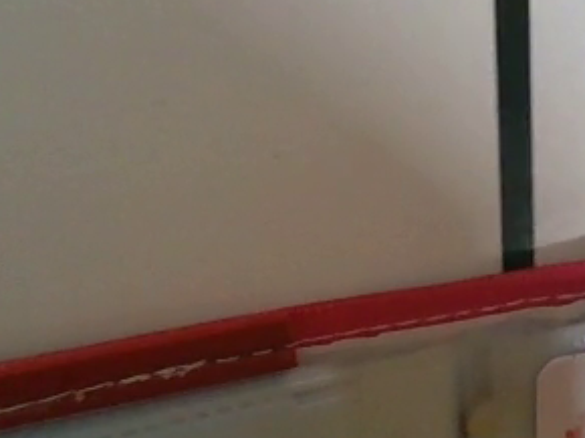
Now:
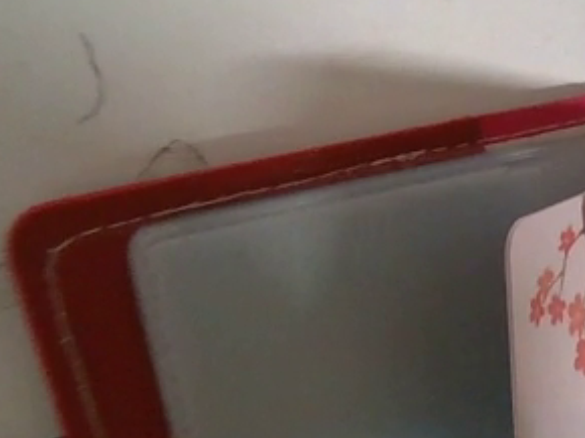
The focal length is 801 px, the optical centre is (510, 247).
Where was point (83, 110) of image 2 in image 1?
out of view
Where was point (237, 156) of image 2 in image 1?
out of view
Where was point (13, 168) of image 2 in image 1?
out of view
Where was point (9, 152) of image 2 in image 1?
out of view
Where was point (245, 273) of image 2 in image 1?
out of view
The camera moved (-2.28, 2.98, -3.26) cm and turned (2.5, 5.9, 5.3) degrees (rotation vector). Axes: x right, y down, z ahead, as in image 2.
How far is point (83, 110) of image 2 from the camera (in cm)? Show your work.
Match in image 1: out of view, so can't triangulate
Estimated depth: about 9.0 cm
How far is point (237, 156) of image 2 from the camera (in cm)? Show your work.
Match in image 1: out of view, so can't triangulate
Estimated depth: about 9.9 cm
